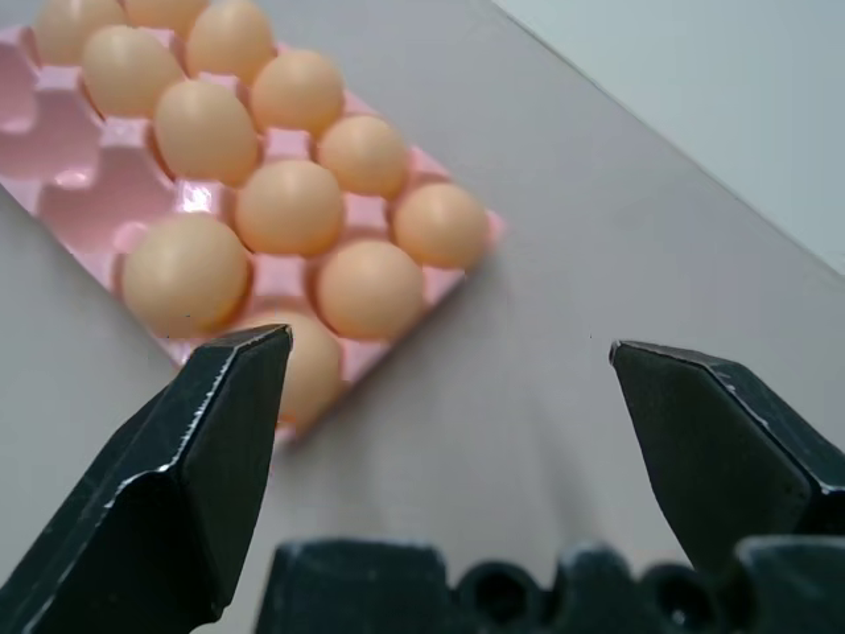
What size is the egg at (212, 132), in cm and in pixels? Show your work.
Real size: about 4.0 cm
Edge pixels: (153, 123), (256, 139)
Size in pixels = sqrt((256 - 153)^2 + (139 - 123)^2) = 104 px
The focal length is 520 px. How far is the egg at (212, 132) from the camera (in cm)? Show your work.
Distance = focal length * real size / size in pixels = 520 * 4.0 / 104 = 20.0 cm
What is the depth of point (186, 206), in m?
0.201
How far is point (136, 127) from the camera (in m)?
0.212
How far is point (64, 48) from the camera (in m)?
0.229
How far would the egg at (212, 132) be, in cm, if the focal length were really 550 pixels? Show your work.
Distance = focal length * real size / size in pixels = 550 * 4.0 / 104 = 21.2 cm
